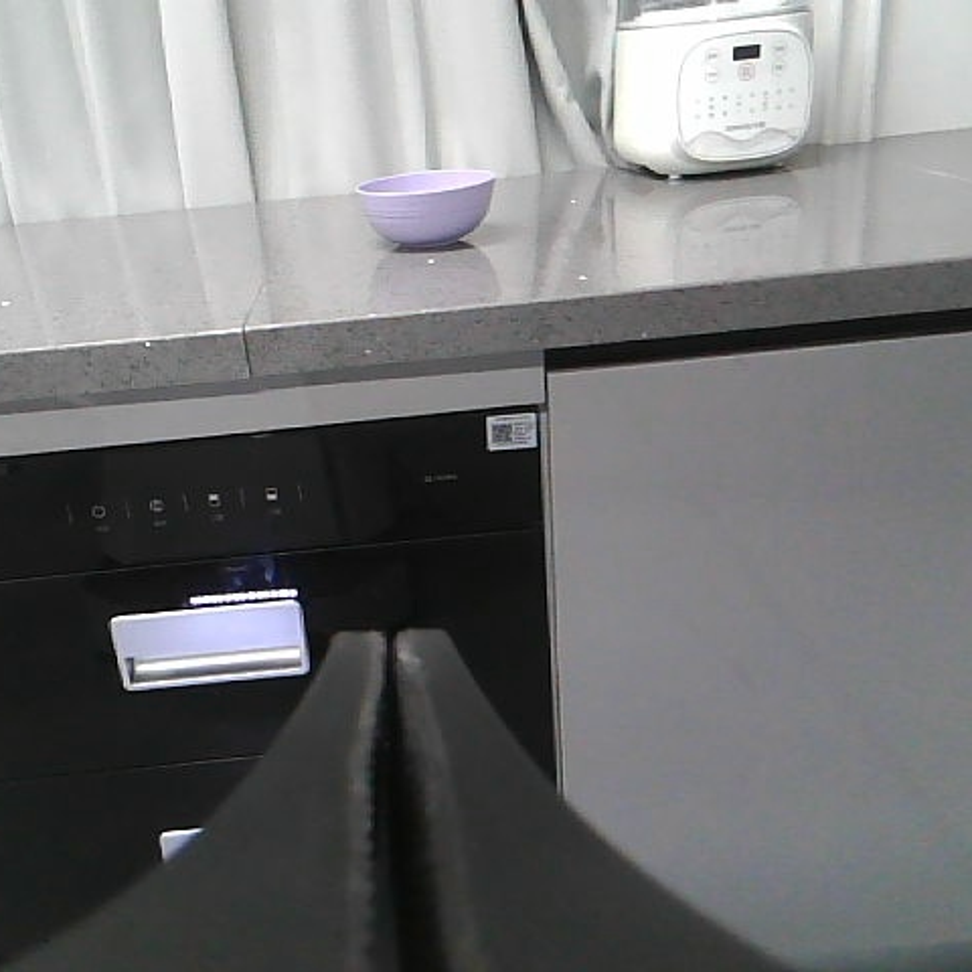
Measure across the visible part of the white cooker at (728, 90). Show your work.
Real size ≈ 23.1 cm
Edges: (610, 90), (813, 90)
Size in the image = 813 - 610 = 203 px
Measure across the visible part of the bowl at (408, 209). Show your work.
Real size ≈ 11.6 cm
Edges: (363, 209), (489, 209)
Size in the image = 489 - 363 = 126 px
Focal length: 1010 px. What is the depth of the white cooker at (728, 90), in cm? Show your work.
Depth = focal length * real size / size in the image = 1010 * 23.1 / 203 = 114.9 cm
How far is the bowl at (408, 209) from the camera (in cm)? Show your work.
Depth = focal length * real size / size in the image = 1010 * 11.6 / 126 = 93.0 cm
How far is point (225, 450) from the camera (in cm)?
80.6
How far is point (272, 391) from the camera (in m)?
0.783
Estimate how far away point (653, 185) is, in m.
1.164
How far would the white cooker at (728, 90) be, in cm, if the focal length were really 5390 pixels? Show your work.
Depth = focal length * real size / size in the image = 5390 * 23.1 / 203 = 613.3 cm
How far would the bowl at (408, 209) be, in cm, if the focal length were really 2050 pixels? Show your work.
Depth = focal length * real size / size in the image = 2050 * 11.6 / 126 = 188.7 cm
